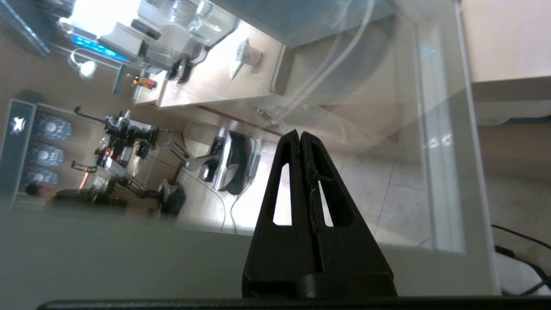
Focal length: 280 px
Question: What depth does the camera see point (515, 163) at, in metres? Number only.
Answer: 0.69

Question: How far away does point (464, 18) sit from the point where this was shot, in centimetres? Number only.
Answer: 37

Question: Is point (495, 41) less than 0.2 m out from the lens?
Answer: no

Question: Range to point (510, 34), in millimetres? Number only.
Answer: 320

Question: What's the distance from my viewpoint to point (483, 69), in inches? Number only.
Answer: 13

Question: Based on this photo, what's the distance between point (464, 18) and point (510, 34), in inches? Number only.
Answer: 3

